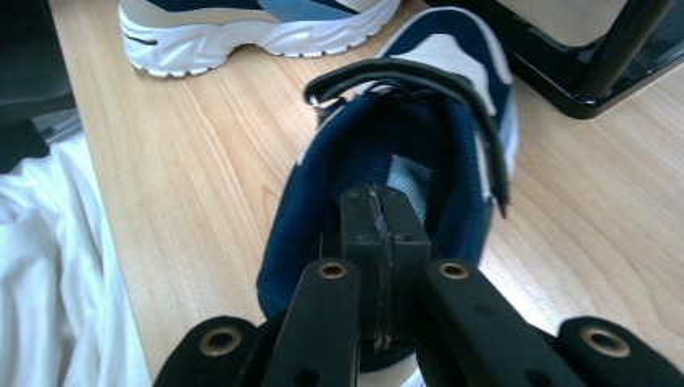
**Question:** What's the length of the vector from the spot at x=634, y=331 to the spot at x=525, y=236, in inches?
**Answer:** around 2.3 inches

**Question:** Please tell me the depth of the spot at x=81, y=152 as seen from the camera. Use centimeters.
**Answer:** around 33.3 centimeters

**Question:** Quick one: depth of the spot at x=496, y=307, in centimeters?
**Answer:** around 6.0 centimeters

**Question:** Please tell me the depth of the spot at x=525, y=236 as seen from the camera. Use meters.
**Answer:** around 0.183 meters

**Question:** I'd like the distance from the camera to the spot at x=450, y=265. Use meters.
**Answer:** around 0.074 meters

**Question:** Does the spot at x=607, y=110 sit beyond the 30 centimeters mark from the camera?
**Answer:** no

